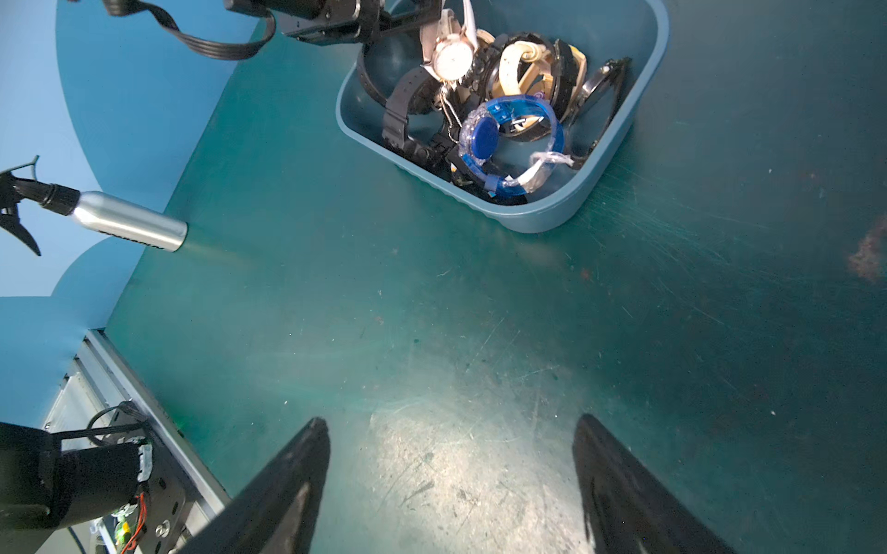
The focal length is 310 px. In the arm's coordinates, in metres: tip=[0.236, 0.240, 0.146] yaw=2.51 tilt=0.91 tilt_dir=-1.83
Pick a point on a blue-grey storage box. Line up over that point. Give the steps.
Blue-grey storage box: at (608, 27)
Going straight down, the gripper lands at: (533, 419)
Error right in the image ≈ 0.083 m
Error up in the image ≈ 0.244 m
Image right, in the arm's axes = (cos(yaw), sin(yaw)) = (cos(2.51), sin(2.51)) = (-0.807, 0.590)
Image up, in the arm's axes = (-sin(yaw), cos(yaw)) = (-0.590, -0.807)
Move = error right × image right + error up × image up = 0.083 × (-0.807, 0.590) + 0.244 × (-0.590, -0.807) = (-0.211, -0.148) m
New position = tip + move = (0.236, 0.240) + (-0.211, -0.148) = (0.025, 0.092) m
Distance to move = √((-0.211)² + (-0.148)²) = 0.258 m
Already lined up (within 0.02 m)? 0.258 ≥ 0.02, so no
